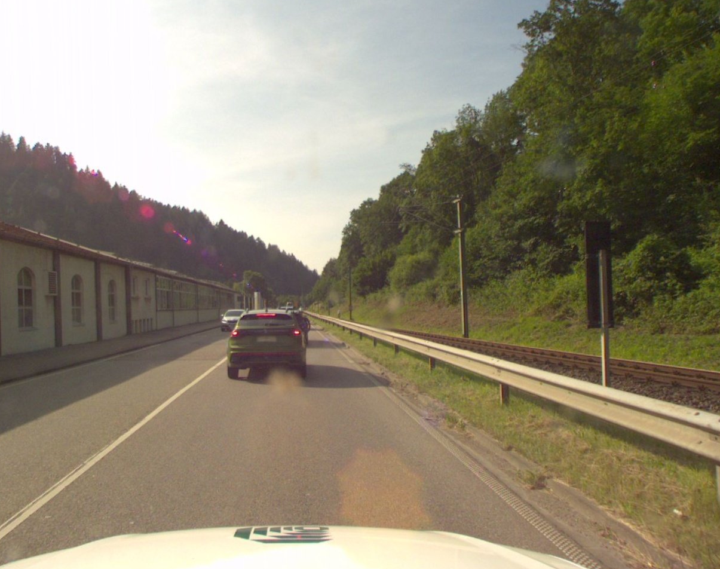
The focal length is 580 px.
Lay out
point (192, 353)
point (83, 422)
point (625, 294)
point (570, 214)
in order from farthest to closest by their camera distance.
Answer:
point (570, 214)
point (625, 294)
point (192, 353)
point (83, 422)

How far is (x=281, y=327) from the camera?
1148cm

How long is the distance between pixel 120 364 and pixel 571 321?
24.7 metres

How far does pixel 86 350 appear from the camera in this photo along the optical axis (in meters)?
20.6

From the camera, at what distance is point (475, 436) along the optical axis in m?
6.97

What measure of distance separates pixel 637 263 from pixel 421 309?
33397 millimetres

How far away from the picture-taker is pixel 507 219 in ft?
141

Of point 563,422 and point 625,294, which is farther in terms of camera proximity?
point 625,294

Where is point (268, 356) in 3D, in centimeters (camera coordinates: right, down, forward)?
(-189, 142, 1134)

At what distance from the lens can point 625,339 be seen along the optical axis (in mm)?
25621

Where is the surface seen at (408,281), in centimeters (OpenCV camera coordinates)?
(557, -27, 7518)

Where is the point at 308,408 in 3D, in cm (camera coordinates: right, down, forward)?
(-86, 189, 880)

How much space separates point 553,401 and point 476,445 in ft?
3.24

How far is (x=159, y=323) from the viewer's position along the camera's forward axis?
3864 centimetres

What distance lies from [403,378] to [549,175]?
3572cm

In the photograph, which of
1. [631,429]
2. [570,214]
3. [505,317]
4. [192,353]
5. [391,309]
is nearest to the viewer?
[631,429]

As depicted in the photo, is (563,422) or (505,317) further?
(505,317)

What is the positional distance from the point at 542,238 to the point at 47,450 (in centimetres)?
3978

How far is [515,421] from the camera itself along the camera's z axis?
7.10m

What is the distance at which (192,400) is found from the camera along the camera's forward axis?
941cm

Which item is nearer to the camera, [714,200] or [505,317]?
[714,200]

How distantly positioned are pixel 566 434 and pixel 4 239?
1787 cm

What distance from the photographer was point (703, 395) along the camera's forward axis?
33.7 feet
